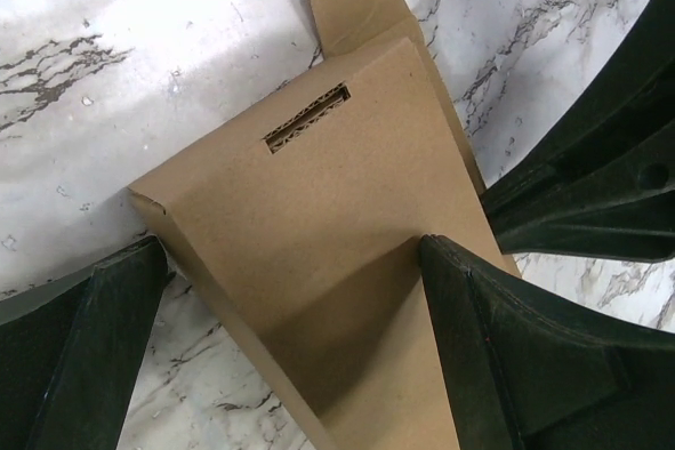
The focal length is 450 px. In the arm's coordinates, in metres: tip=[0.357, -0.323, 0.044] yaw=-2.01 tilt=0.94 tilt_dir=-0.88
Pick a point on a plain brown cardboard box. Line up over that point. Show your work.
Plain brown cardboard box: at (295, 238)
Going straight down, the gripper lands at: (292, 245)
Error right in the picture: about -0.011 m
Error up in the picture: about 0.007 m
Picture right, in the arm's axes = (cos(yaw), sin(yaw)) = (cos(-2.01), sin(-2.01)) = (-0.425, -0.905)
Picture up, in the arm's axes = (-sin(yaw), cos(yaw)) = (0.905, -0.425)
Move = error right * picture right + error up * picture up = -0.011 * (-0.425, -0.905) + 0.007 * (0.905, -0.425) = (0.011, 0.007) m
Goal = tip + move = (0.357, -0.323) + (0.011, 0.007) = (0.368, -0.316) m
Distance to move = sqrt(0.011^2 + 0.007^2) = 0.013 m
Lined up before the move (within 0.02 m)? 0.013 < 0.02, so yes
